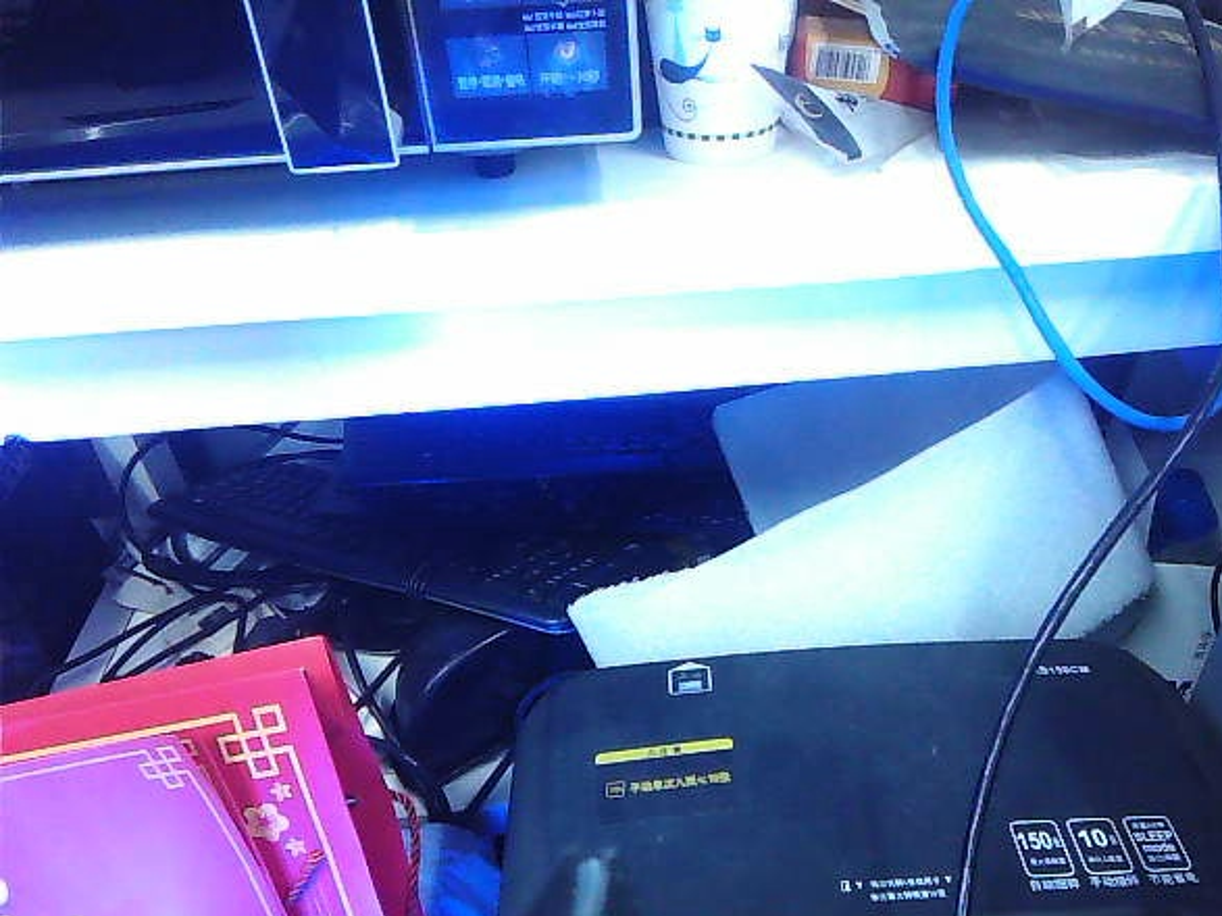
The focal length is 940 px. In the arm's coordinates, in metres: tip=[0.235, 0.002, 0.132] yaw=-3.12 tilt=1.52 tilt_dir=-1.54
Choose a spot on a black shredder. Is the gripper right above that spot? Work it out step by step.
Black shredder: pixel (875, 812)
Where the gripper would land: below the picture
Error right in the picture: about 0.076 m
Error up in the picture: about 0.207 m
Picture right, in the arm's axes = (cos(yaw), sin(yaw)) = (cos(-3.12), sin(-3.12)) = (-1.000, -0.022)
Picture up, in the arm's axes = (-sin(yaw), cos(yaw)) = (0.022, -1.000)
Move = error right * picture right + error up * picture up = 0.076 * (-1.000, -0.022) + 0.207 * (0.022, -1.000) = (-0.071, -0.209) m
Target = tip + move = (0.235, 0.002) + (-0.071, -0.209) = (0.164, -0.207) m
Length of the move = sqrt((-0.071)^2 + (-0.209)^2) = 0.221 m
Lined up (within 0.02 m)? 0.221 >= 0.02, so no
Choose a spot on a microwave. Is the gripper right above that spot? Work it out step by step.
Microwave: pixel (313, 73)
Where the gripper would land: below the picture
Error right in the picture: about -0.114 m
Error up in the picture: about 0.269 m
Picture right, in the arm's axes = (cos(yaw), sin(yaw)) = (cos(-3.12), sin(-3.12)) = (-1.000, -0.022)
Picture up, in the arm's axes = (-sin(yaw), cos(yaw)) = (0.022, -1.000)
Move = error right * picture right + error up * picture up = -0.114 * (-1.000, -0.022) + 0.269 * (0.022, -1.000) = (0.120, -0.266) m
Target = tip + move = (0.235, 0.002) + (0.120, -0.266) = (0.355, -0.264) m
Length of the move = sqrt(0.120^2 + (-0.266)^2) = 0.292 m
Lined up (within 0.02 m)? 0.292 >= 0.02, so no
